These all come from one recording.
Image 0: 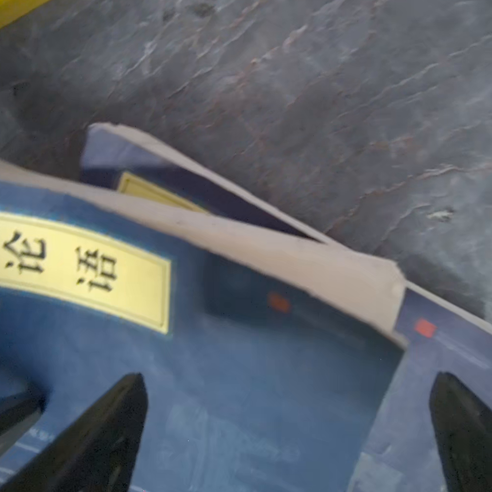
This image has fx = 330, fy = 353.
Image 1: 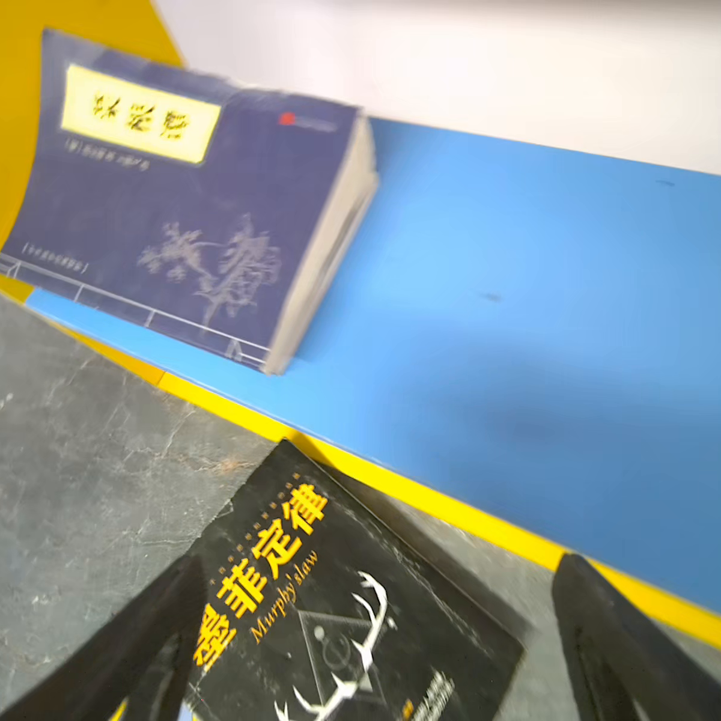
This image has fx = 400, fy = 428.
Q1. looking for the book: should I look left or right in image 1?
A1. left

